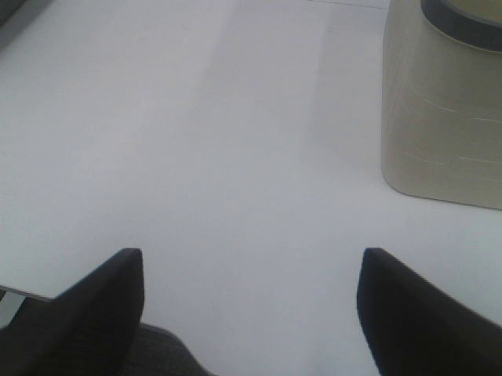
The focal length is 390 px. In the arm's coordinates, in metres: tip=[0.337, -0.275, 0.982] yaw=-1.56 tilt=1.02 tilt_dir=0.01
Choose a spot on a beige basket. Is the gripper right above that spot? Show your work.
Beige basket: pixel (439, 117)
Where the gripper would land: below the picture
Error right in the picture ≈ 0.158 m
Error up in the picture ≈ 0.183 m
Picture right, in the arm's axes = (cos(yaw), sin(yaw)) = (cos(-1.56), sin(-1.56)) = (0.011, -1.000)
Picture up, in the arm's axes = (-sin(yaw), cos(yaw)) = (1.000, 0.011)
Move = error right · picture right + error up · picture up = 0.158 · (0.011, -1.000) + 0.183 · (1.000, 0.011) = (0.185, -0.156) m
New position = tip + move = (0.337, -0.275) + (0.185, -0.156) = (0.522, -0.431) m
Distance to move = √(0.185² + (-0.156)²) = 0.242 m
Lined up (within 0.02 m)? 0.242 ≥ 0.02, so no
